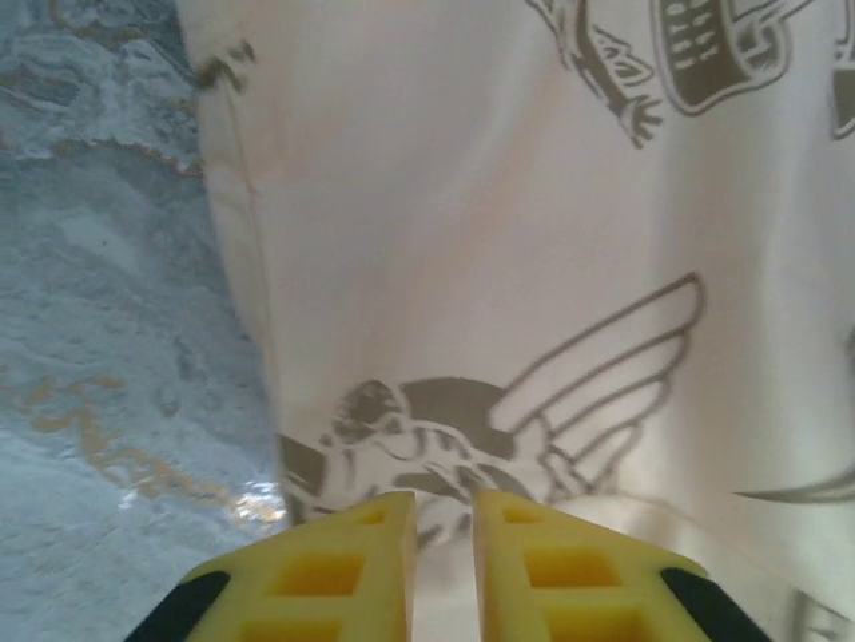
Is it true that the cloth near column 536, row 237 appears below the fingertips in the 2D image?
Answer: no
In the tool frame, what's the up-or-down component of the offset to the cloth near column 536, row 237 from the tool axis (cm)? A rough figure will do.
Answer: up: 4 centimetres
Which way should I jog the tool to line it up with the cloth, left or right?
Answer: right
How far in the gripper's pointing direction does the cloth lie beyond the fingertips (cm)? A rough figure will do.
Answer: approx. 5 centimetres
